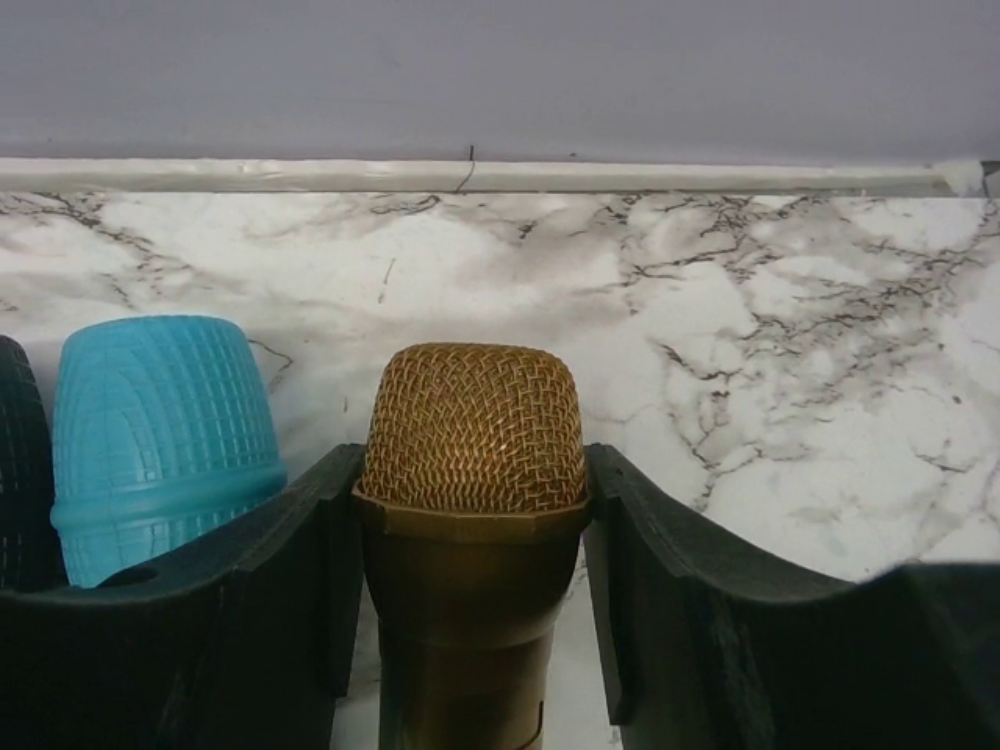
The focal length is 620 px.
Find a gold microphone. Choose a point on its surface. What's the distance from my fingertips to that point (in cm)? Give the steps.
Where the fingertips would meet: pixel (478, 459), depth ≈ 14.9 cm
Gold microphone: pixel (471, 492), depth ≈ 10.5 cm
Forward = object depth − fingertip depth = 10.5 − 14.9 = -4.4 cm
Right of the fingertips ≈ 0.0 cm
Down from the fingertips ≈ 0.0 cm
Straight-line distance = √(forward² + right² + down²) = √((-4.4)² + 0.0² + 0.0²) = 4.4 cm
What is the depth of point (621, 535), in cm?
10.5
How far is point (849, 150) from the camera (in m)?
0.238
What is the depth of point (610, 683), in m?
0.120
